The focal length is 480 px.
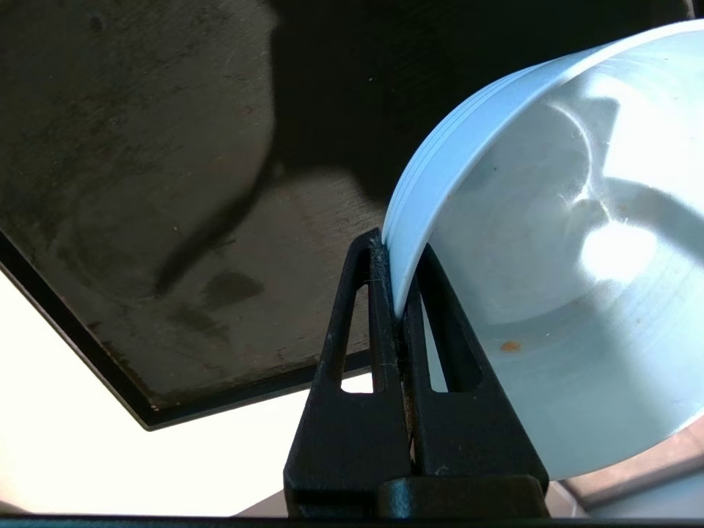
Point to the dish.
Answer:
(611, 243)

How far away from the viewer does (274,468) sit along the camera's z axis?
0.342 metres

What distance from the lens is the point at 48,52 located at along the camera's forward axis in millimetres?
211

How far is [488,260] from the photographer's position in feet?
0.547

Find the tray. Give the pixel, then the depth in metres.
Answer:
(121,184), 0.240 metres

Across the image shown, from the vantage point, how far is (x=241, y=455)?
1.112ft

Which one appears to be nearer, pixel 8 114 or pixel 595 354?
pixel 595 354

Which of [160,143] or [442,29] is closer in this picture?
[442,29]

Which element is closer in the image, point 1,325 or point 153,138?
point 153,138

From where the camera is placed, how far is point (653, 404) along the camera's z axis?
147mm

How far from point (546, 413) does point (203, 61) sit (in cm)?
19.6

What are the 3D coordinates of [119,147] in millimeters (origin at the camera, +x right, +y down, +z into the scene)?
(-114, -57, 230)

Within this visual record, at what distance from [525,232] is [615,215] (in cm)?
3.0

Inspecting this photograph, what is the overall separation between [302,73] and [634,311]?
158 millimetres

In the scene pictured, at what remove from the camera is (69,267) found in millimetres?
270

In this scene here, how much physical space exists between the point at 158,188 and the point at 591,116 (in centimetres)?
19.5

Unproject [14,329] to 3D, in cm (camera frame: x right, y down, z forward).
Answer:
(-22.7, 4.4, 31.0)

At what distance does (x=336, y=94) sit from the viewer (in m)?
0.204

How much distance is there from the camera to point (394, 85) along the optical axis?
0.653 ft
